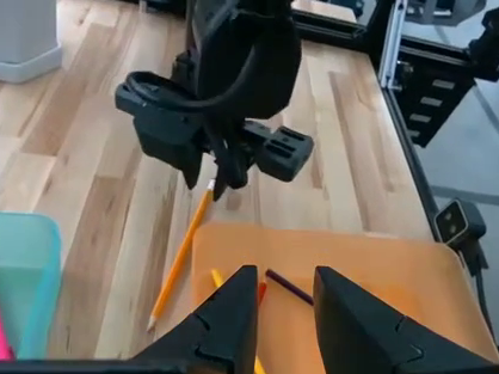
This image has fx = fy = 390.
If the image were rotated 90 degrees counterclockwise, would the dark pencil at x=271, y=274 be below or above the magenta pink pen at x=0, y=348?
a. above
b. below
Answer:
a. above
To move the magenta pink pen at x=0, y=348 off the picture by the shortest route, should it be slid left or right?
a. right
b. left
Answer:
b. left
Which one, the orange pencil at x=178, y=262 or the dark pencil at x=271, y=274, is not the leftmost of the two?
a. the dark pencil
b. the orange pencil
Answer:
a. the dark pencil
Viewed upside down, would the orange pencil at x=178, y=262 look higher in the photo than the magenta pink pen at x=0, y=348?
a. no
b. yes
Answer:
a. no
